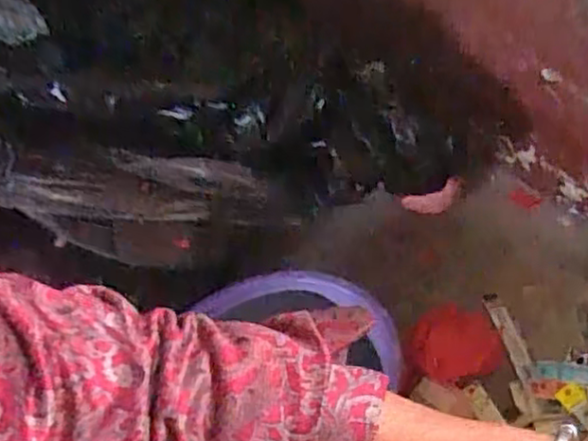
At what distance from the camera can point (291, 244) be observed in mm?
833

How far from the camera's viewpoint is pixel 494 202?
1051 mm

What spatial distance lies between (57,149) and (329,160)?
0.287 meters

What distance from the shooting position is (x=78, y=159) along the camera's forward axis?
2.683 feet

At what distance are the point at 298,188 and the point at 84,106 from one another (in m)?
0.236

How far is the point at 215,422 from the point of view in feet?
0.978

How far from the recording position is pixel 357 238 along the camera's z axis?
3.523ft

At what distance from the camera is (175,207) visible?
83.2 cm

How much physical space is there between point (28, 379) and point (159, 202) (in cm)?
57.2

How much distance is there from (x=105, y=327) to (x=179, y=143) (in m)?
0.533

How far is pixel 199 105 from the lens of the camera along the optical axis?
2.658ft

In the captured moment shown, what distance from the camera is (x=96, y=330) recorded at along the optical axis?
0.990 feet

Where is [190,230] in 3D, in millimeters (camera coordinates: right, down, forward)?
(-111, 15, 830)

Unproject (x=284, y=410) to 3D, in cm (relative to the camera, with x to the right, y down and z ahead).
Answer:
(-0.4, 8.3, 29.6)

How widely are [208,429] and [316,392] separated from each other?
0.048 m

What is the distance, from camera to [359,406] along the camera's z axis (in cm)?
29.6

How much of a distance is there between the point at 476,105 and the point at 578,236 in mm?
250

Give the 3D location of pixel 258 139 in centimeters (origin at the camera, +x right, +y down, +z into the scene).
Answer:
(-3.4, -9.0, 82.5)
